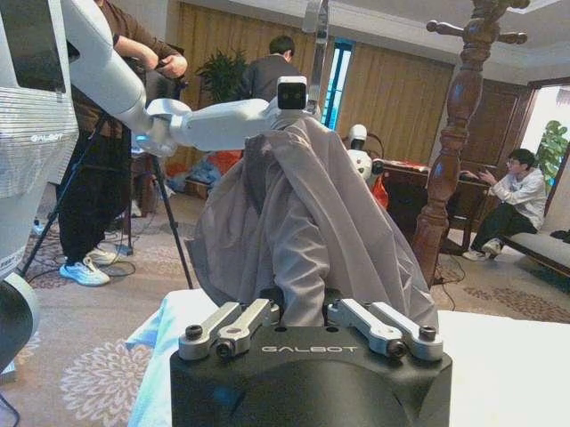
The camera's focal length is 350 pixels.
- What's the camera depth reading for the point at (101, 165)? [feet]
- About 5.6 feet from the camera.
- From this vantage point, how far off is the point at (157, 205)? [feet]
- Around 10.9 feet.
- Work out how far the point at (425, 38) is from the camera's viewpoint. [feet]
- Somewhere near 14.2 feet.
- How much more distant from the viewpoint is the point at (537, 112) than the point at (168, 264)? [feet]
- Something like 7.5 feet.
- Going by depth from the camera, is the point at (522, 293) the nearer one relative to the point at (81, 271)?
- no
